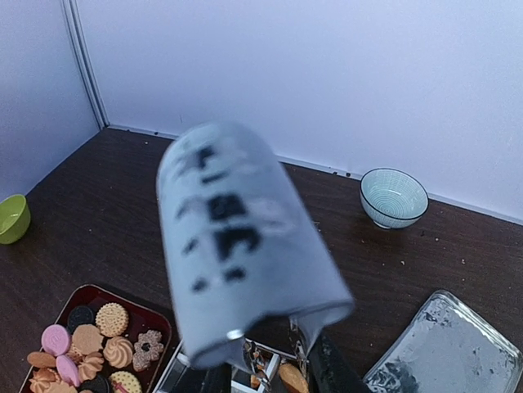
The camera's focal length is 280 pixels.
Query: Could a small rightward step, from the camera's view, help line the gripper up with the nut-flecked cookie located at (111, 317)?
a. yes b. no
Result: b. no
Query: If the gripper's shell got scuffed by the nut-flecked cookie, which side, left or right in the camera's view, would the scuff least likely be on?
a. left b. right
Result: b. right
